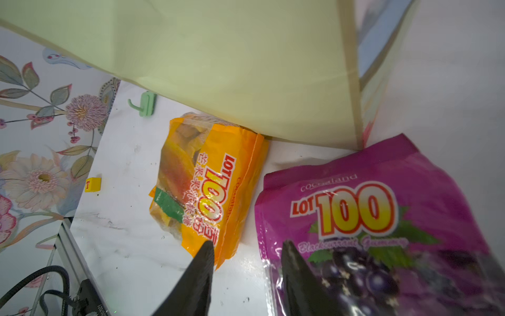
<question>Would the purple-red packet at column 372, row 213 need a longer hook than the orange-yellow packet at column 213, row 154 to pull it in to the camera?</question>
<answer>No.</answer>
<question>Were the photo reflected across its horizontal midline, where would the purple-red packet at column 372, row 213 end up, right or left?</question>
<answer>Right.</answer>
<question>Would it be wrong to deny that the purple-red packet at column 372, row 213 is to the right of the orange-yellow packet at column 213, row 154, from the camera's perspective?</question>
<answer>Yes.</answer>
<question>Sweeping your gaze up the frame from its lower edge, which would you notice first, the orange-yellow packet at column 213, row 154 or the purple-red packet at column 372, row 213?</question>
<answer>The purple-red packet.</answer>
